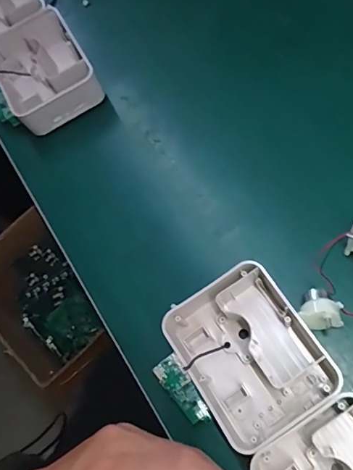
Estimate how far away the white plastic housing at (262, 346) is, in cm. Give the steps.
Edges: (200, 289), (294, 425)
Physical size ≈ 13.6 cm
Size in the image = √((294 − 200)² + (425 − 289)²) = 165 px
Focal length ≈ 430 px
Depth = focal length × physical size ÷ size in the image = 430 × 13.6 ÷ 165 = 35.4 cm
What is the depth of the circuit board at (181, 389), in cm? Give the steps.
Edges: (162, 359), (205, 421)
Physical size ≈ 6.1 cm
Size in the image = √((205 − 162)² + (421 − 359)²) = 75 px
Depth = focal length × physical size ÷ size in the image = 430 × 6.1 ÷ 75 = 35.0 cm
